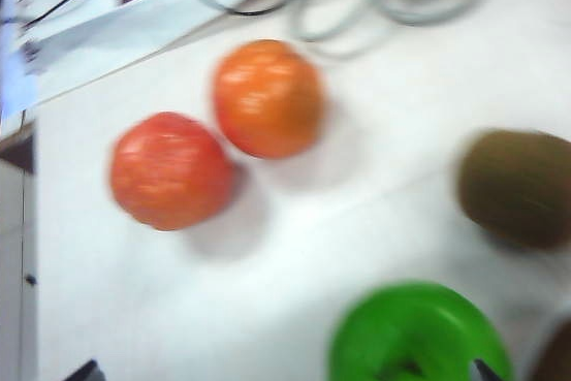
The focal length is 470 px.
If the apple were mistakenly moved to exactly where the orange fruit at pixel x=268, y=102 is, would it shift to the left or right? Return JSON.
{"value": "left"}
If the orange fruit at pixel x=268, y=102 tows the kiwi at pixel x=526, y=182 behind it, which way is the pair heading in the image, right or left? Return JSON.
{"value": "left"}
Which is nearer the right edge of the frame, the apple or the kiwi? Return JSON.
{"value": "the kiwi"}
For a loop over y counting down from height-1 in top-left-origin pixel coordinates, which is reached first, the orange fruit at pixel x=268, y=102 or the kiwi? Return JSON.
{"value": "the kiwi"}
